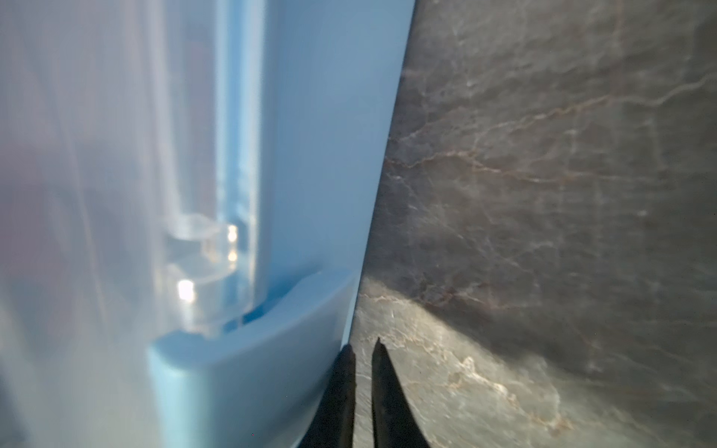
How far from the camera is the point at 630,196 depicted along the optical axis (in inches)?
2.82

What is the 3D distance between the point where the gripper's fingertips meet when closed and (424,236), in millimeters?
53

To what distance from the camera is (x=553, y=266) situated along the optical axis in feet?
0.277

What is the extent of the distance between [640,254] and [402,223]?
73 mm

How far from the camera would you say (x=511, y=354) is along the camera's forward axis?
97mm

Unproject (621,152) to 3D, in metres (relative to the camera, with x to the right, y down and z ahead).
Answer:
(0.074, -0.017, 0.071)

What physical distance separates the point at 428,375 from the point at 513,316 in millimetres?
49

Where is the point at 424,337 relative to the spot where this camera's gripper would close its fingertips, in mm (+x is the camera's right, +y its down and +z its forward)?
(29, 0, 20)

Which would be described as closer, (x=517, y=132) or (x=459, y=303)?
(x=517, y=132)

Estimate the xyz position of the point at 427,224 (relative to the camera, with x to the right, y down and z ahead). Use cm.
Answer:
(2.8, 0.2, 10.4)

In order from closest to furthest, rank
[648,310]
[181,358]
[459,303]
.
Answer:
[181,358]
[648,310]
[459,303]

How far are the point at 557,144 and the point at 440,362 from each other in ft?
0.303

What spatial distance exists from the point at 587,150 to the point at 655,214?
2.4 cm

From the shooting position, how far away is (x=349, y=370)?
8.3cm

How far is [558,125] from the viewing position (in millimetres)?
77

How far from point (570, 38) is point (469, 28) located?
2.9 cm

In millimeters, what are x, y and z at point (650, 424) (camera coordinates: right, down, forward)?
(91, 60, 79)

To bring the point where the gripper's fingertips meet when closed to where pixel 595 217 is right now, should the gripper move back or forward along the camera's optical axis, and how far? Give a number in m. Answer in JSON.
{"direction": "back", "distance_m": 0.019}

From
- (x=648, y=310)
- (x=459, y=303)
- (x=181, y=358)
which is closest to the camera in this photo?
(x=181, y=358)

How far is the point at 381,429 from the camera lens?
2.57 inches

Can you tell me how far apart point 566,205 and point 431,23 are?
0.241 ft

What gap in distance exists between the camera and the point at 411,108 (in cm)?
9.9

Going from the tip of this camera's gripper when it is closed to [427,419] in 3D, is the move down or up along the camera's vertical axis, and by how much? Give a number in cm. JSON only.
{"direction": "down", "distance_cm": 4.1}

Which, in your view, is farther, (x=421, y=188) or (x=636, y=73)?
(x=421, y=188)

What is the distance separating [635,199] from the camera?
71mm

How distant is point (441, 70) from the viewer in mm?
91
